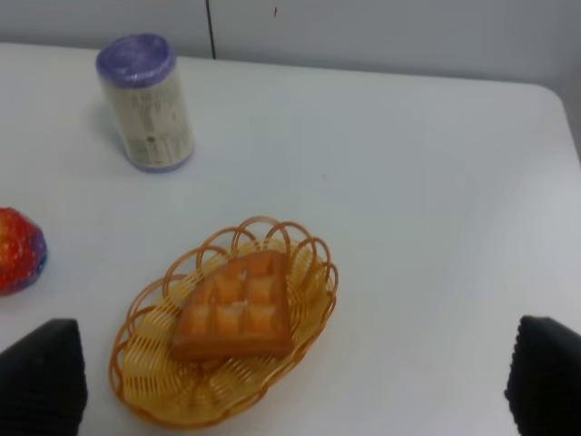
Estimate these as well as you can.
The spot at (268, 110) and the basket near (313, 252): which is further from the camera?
The spot at (268, 110).
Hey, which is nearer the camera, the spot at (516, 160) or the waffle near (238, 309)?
The waffle near (238, 309).
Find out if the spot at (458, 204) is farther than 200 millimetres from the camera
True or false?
True.
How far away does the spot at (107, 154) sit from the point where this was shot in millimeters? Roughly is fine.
532 millimetres.
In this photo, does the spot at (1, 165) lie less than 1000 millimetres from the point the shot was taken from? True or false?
True.
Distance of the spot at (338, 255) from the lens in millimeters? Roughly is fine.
460 millimetres.
